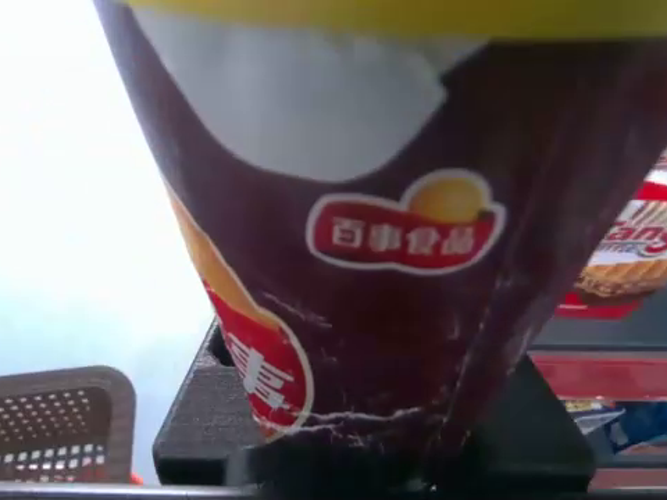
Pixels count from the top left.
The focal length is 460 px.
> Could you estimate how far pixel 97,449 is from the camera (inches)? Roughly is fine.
15 inches
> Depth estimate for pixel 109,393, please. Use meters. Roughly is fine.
0.35 meters
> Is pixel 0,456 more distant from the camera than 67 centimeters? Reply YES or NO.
NO
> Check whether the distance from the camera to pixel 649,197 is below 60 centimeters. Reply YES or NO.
YES
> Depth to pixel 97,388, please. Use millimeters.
356 millimeters
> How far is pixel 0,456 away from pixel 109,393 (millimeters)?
127 millimeters
